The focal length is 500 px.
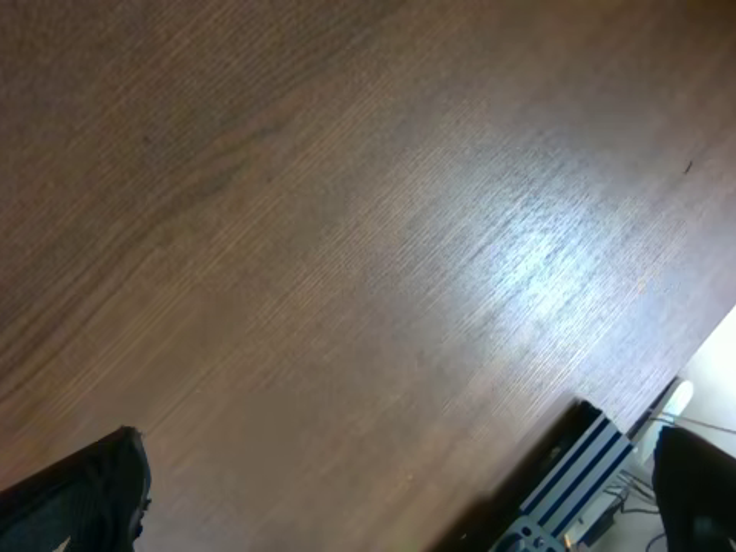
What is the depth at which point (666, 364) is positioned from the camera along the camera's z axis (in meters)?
0.438

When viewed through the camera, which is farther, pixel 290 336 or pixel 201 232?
pixel 290 336

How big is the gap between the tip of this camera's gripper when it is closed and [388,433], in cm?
28.6

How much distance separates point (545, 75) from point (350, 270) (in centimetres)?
19.5

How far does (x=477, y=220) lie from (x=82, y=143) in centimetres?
24.9

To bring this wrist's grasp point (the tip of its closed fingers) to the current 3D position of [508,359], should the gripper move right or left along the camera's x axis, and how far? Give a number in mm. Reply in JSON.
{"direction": "right", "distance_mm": 107}

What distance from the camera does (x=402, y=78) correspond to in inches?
12.51

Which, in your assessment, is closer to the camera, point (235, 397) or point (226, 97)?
point (226, 97)

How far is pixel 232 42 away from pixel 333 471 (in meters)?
0.291

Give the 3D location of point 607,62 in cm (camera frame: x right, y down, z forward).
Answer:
(17.8, -15.9, 35.9)

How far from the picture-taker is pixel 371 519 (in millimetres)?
380

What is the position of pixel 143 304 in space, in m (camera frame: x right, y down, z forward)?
(-0.134, 0.017, 0.301)

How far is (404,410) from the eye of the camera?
1.209ft

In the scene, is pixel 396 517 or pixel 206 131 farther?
pixel 396 517

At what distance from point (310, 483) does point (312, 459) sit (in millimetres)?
19

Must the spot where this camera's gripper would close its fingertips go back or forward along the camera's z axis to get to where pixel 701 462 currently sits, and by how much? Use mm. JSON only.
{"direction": "back", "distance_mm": 17}

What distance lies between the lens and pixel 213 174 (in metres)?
0.297

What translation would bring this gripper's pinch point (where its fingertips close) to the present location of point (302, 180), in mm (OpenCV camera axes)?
(-44, -94, 218)

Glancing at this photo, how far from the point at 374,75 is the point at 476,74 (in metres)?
0.072

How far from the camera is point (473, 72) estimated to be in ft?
1.083

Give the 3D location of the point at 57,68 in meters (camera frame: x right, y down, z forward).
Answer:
(-0.163, -0.109, 0.265)

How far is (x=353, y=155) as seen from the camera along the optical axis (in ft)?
1.045

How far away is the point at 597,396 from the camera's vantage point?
42.1 cm

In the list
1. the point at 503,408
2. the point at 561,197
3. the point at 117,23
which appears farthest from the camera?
the point at 503,408

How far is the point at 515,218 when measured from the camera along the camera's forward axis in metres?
0.362

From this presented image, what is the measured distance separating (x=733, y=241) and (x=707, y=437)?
21.2 cm

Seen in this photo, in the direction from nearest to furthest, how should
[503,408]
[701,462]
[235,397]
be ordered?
[701,462] < [235,397] < [503,408]
